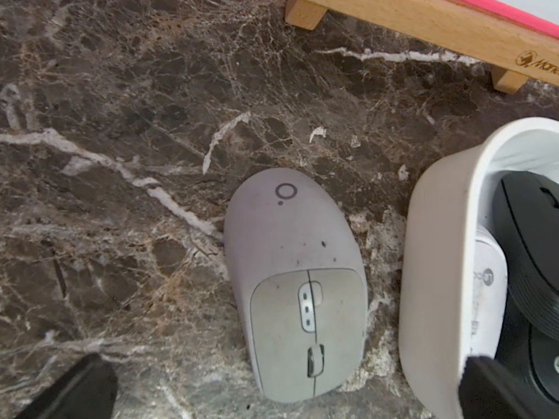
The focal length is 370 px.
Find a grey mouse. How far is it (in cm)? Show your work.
Location: (293, 254)
Edge pixels: (235, 297), (363, 265)
Size in the image = sqrt((363 - 235)**2 + (297 - 265)**2) = 132 px
Physical size ~ 6.2 cm
Distance from the camera = focal length * physical size / size in the image = 370 * 6.2 / 132 = 17.4 cm
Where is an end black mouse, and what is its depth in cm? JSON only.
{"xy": [549, 364], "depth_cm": 20.9}
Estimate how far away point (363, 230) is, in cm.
21.9
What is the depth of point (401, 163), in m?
0.232
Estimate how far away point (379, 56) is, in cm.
23.6
